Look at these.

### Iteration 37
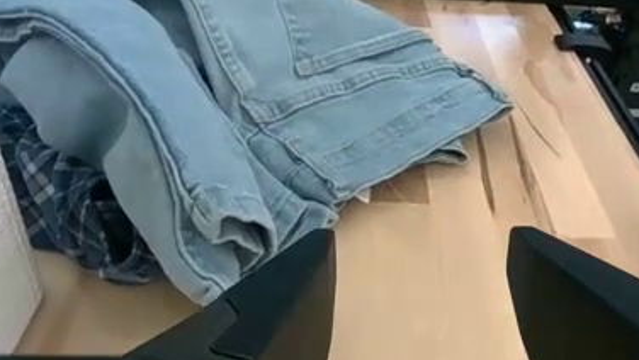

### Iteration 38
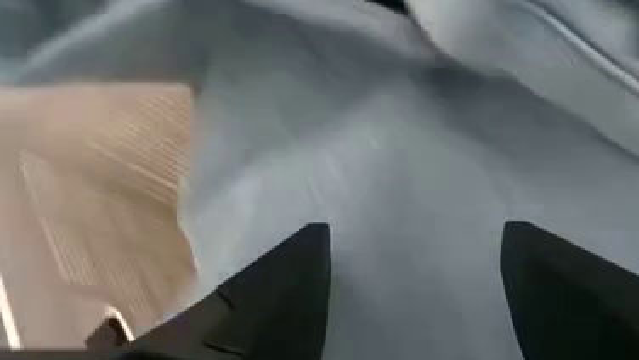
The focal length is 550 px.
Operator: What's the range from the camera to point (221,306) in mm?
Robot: 74 mm
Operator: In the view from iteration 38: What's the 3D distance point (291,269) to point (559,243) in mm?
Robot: 46 mm
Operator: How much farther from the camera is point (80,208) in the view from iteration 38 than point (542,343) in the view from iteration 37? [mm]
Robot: 184 mm
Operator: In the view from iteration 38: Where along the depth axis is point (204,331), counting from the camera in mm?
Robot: 68 mm
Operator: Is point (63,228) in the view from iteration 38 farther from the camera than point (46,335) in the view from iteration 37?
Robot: no
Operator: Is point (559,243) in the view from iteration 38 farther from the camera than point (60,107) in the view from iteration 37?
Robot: no
